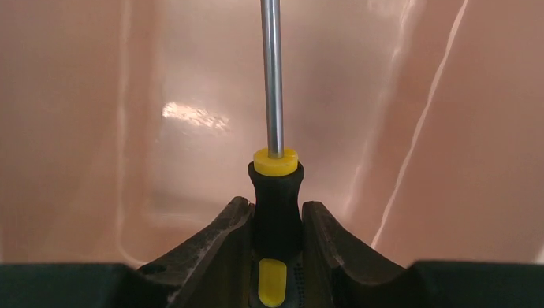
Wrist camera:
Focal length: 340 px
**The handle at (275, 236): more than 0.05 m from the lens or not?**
yes

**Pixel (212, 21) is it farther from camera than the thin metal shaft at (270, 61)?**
yes

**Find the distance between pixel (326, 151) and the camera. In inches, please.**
I'd estimate 10.1 in.

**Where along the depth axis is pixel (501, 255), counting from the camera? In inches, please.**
Roughly 6.2 in.

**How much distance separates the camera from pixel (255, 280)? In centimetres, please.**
Estimated at 12.8 cm.

